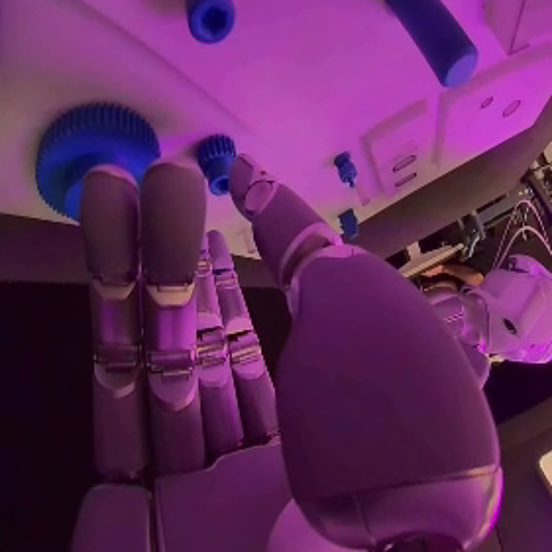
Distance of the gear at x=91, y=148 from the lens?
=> approx. 3.4 inches
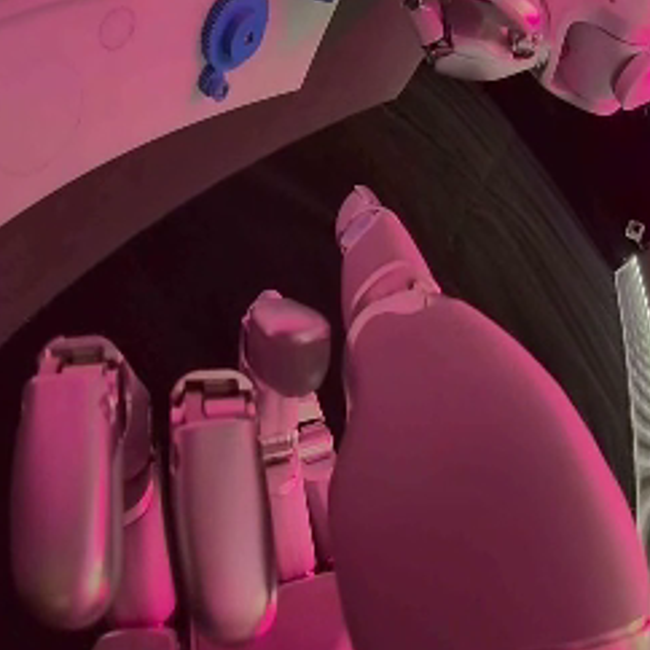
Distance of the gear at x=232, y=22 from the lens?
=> approx. 9.1 inches
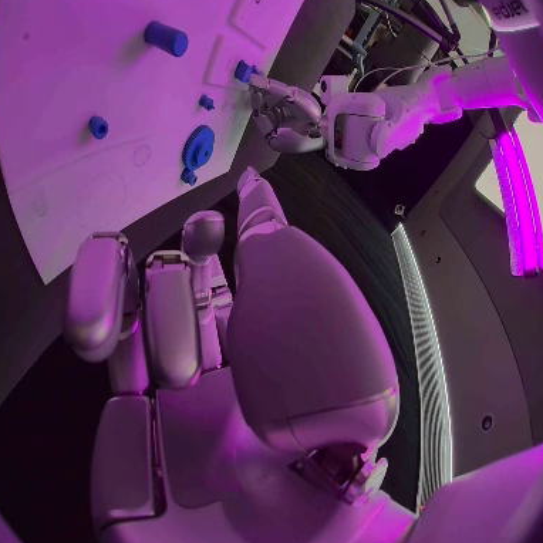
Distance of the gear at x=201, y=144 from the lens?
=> approx. 9.3 inches
